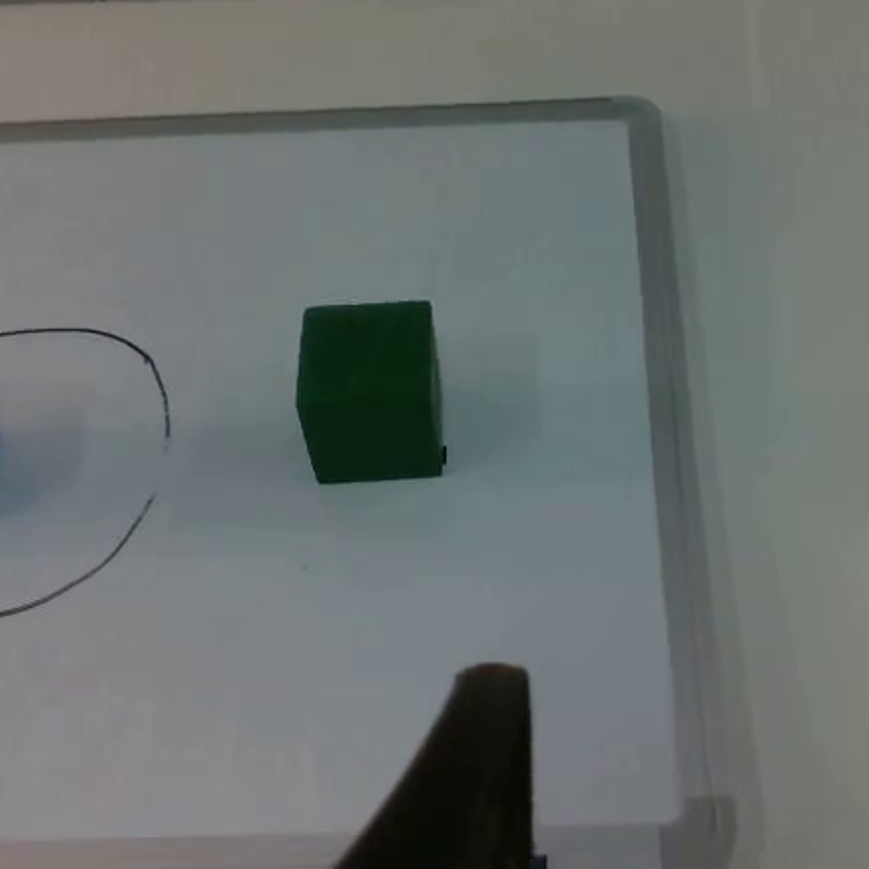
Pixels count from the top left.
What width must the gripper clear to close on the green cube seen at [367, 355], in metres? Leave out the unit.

0.050

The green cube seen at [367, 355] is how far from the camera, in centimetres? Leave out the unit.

43.8

